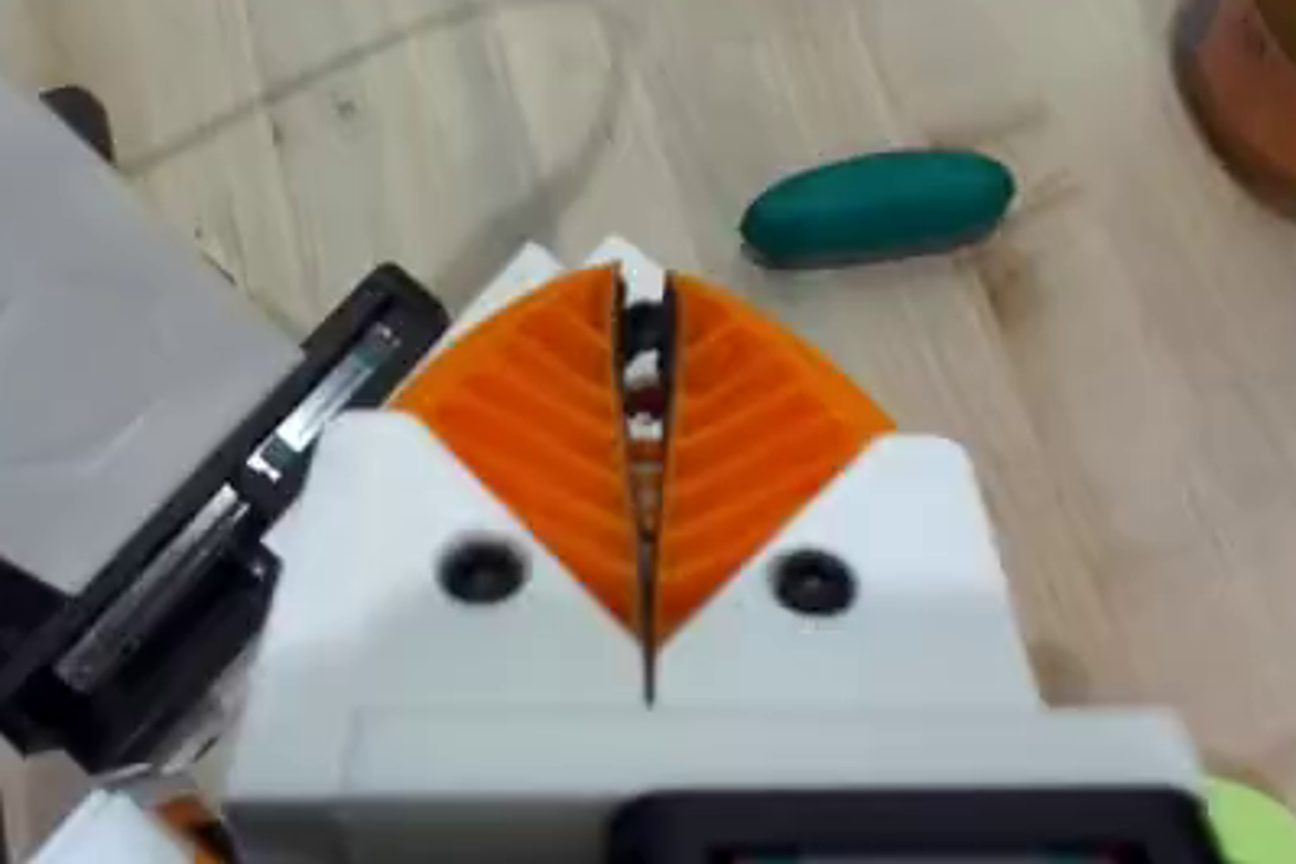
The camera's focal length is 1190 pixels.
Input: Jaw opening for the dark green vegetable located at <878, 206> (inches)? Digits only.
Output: 1.5
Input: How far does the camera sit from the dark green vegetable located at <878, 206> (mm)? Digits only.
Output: 395
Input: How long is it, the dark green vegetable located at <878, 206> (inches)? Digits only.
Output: 3.6
